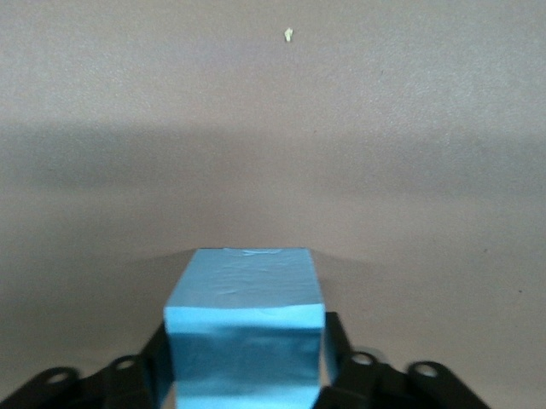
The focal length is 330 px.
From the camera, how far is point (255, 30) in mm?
154

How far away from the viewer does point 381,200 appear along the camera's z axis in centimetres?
17.8

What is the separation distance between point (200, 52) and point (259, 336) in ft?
0.427

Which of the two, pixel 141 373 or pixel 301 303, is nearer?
pixel 141 373

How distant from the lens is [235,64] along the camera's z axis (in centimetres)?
15.8

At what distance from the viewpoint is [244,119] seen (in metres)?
0.164

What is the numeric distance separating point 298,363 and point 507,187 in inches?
5.69

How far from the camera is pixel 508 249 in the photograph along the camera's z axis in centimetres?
18.6

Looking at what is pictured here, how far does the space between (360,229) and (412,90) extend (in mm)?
76

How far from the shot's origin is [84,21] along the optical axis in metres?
0.152

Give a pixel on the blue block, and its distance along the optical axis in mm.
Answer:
(244, 332), 127 mm

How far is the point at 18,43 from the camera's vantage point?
0.506 feet

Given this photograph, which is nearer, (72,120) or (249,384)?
(249,384)

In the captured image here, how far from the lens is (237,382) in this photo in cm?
13.1

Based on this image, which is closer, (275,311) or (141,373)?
(141,373)

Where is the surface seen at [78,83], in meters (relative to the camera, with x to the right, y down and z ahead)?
(-0.096, -0.059, 0.159)

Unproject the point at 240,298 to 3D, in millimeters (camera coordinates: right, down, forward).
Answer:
(-14, 37, 132)

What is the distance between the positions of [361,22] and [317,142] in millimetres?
60
